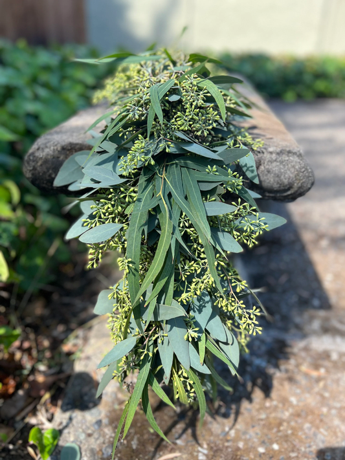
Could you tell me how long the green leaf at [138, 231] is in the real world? 16.0cm
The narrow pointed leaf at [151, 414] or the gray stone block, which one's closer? the narrow pointed leaf
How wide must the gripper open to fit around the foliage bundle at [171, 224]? 26.5cm
